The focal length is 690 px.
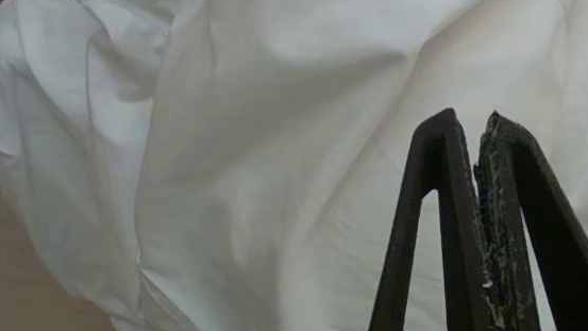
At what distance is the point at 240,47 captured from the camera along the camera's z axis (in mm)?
300

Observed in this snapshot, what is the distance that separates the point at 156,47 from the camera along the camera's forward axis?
409 mm

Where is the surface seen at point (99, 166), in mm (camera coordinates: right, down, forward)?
(-114, 1, 444)

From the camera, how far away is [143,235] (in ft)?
1.323

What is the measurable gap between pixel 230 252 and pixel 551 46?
0.627 ft

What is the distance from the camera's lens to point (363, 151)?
0.993 feet

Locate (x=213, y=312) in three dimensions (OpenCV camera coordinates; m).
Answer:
(-0.045, 0.087, 0.419)

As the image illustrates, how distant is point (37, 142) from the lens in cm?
51.9

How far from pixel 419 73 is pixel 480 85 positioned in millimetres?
29

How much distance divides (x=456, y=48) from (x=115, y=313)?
393 mm

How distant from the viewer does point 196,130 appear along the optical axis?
0.340 metres

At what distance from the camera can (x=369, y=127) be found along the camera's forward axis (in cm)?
29.4

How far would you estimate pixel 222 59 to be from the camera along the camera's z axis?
30.7 cm

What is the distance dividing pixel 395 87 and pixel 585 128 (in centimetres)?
12.7

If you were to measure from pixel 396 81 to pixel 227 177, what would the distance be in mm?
111

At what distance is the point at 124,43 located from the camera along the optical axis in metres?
0.401

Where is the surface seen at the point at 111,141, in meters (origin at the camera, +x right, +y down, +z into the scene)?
(-0.105, -0.014, 0.432)
